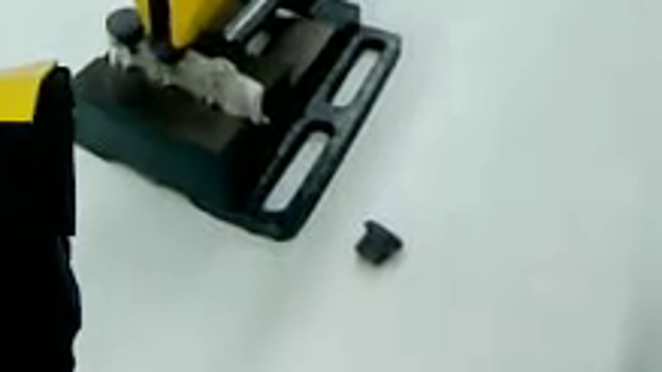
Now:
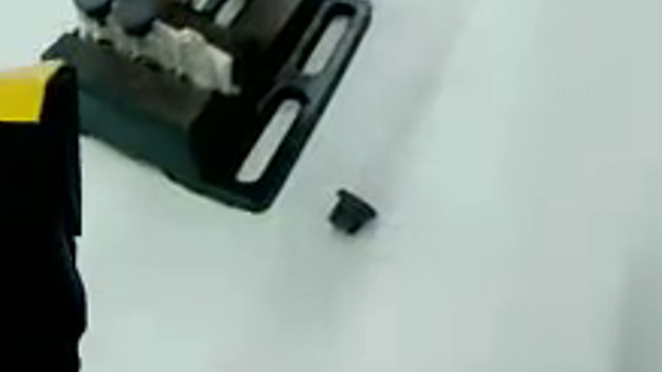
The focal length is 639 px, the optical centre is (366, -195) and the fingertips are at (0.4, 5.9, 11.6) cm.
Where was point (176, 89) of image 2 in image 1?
[207, 117]
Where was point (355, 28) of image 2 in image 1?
[384, 63]
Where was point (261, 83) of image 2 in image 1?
[290, 114]
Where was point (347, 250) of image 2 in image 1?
[373, 278]
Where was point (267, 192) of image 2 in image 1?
[295, 220]
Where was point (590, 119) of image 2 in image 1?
[615, 153]
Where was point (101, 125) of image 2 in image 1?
[125, 149]
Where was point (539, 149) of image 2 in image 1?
[563, 182]
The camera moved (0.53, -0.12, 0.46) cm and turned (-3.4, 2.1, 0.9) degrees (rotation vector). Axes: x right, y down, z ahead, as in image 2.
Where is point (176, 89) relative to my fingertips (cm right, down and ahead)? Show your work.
Same point in image 1: (207, 117)
Lens distortion: too large to triangulate
Depth by eye ≈ 23.0 cm
Right of the camera ≈ -7.6 cm
Down from the camera ≈ 11.4 cm
Offset = (right, down, depth) - fingertips = (-7.6, 11.4, 23.0) - (0.4, 5.9, 11.6) = (-8.0, 5.5, 11.4) cm
Between the fingers? no
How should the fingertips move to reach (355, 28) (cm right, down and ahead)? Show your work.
Same point in image 1: (384, 63)
Lens distortion: too large to triangulate
Depth by eye ≈ 32.8 cm
Right of the camera ≈ -0.6 cm
Down from the camera ≈ 12.0 cm
Offset = (right, down, depth) - fingertips = (-0.6, 12.0, 32.8) - (0.4, 5.9, 11.6) = (-1.0, 6.1, 21.2) cm
Between the fingers? no
